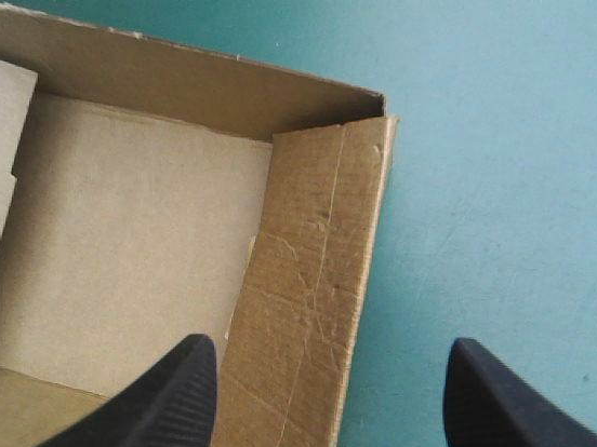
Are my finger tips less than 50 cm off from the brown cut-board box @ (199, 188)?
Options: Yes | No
Yes
